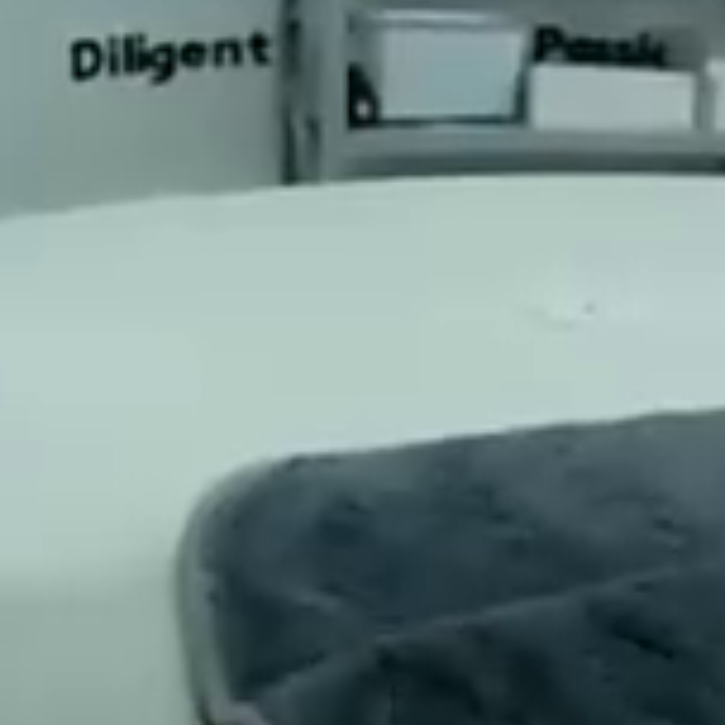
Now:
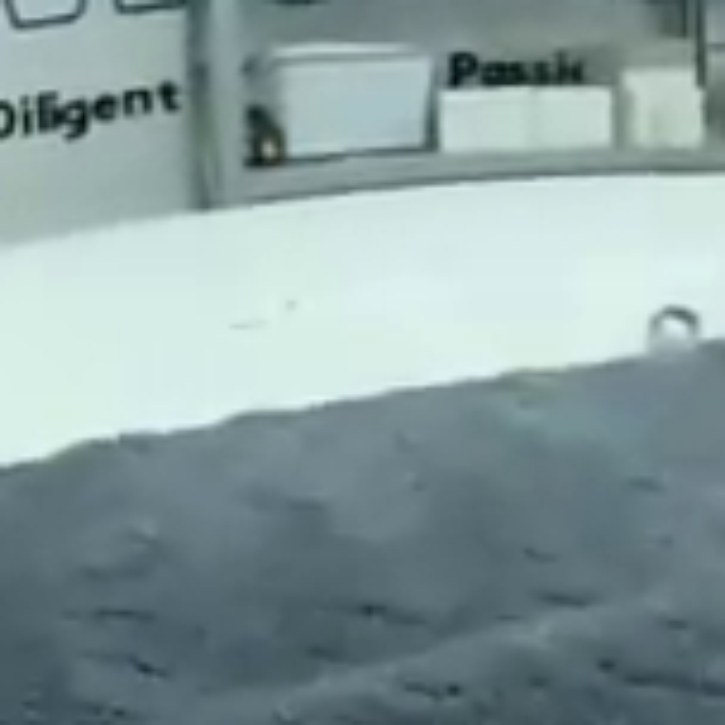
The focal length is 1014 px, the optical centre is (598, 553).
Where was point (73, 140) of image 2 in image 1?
[159, 84]
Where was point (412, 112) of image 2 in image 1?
[503, 83]
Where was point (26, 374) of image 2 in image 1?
[359, 344]
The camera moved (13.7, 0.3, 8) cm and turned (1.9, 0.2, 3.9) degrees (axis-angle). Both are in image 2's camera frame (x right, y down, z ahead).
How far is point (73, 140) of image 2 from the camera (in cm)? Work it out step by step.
Match in image 1: (159, 84)
Lens distortion: too large to triangulate
Depth by eye ~ 220.4 cm
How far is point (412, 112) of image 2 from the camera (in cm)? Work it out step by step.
Match in image 1: (503, 83)
Lens distortion: too large to triangulate
Depth by eye ~ 227.7 cm
